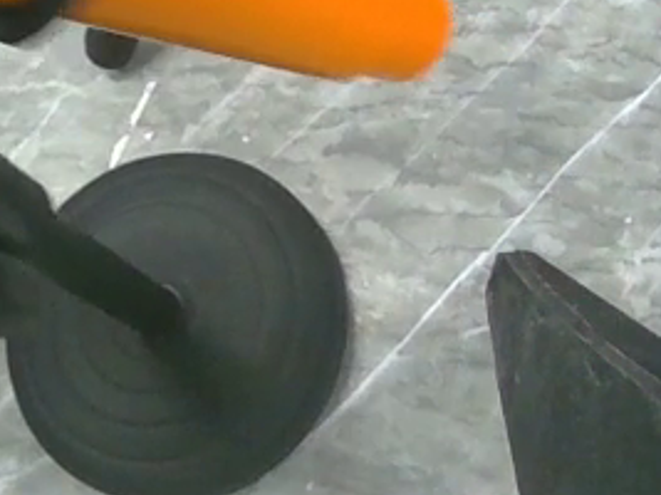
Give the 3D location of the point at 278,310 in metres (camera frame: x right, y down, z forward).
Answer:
(-0.017, 0.019, 0.345)

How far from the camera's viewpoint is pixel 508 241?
1.140 ft

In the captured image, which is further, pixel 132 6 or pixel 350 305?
pixel 350 305

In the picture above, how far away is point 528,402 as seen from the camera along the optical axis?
13.2 cm

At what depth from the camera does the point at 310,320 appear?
345mm

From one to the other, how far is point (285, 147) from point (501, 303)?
233mm

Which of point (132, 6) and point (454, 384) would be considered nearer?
point (132, 6)

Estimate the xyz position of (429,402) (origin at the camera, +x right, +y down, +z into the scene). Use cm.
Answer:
(3.0, 4.7, 33.9)

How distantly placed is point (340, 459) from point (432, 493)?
3.0 cm

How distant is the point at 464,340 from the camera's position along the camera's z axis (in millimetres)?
342

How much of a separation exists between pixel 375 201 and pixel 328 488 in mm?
93

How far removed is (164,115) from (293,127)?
0.049 meters

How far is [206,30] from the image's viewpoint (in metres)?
0.165

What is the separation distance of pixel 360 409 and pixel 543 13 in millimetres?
146

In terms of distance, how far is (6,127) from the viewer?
396mm

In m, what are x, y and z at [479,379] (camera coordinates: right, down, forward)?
(0.045, 0.040, 0.338)

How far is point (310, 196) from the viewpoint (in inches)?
14.36

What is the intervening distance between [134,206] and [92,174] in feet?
0.108

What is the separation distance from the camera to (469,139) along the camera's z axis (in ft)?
1.178

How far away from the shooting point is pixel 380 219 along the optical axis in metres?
0.358
